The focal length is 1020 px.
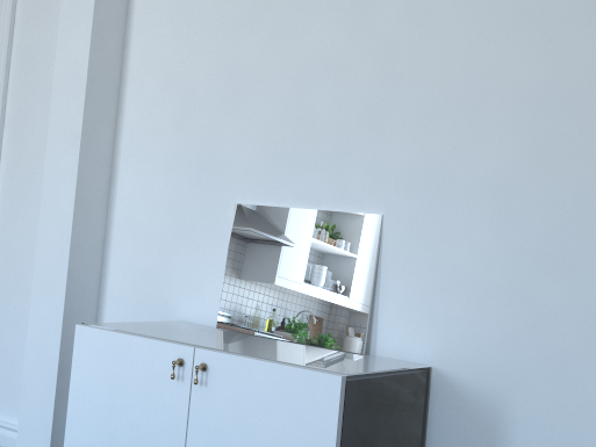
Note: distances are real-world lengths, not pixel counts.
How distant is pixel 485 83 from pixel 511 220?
0.48 m

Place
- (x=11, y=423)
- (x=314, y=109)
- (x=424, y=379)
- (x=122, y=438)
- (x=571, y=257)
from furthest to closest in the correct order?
(x=424, y=379)
(x=11, y=423)
(x=314, y=109)
(x=122, y=438)
(x=571, y=257)

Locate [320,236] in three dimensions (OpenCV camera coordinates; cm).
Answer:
(8, 5, 385)

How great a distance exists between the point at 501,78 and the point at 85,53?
1.89 metres

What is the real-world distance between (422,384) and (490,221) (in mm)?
6982

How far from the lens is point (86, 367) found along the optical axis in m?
3.77

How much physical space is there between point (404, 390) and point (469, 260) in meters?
6.78

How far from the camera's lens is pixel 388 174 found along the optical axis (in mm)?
3704

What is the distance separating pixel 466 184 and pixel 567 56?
0.54m

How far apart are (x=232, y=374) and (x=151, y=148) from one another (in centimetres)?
141

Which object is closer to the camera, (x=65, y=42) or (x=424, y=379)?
(x=65, y=42)

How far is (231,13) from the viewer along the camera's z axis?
420 cm

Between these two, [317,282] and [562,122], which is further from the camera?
[317,282]

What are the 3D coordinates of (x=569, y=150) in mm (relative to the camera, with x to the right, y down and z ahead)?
(875, -237, 3304)

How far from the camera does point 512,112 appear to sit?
3428mm

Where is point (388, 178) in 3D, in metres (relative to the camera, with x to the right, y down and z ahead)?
(0.33, -0.16, 3.70)

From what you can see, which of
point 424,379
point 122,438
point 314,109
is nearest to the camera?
point 122,438

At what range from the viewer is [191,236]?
4257mm

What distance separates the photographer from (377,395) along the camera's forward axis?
9.87m

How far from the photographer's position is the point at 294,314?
386cm

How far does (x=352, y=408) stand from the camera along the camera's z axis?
968 centimetres

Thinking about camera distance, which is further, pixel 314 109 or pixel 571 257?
pixel 314 109

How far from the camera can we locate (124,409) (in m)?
3.64
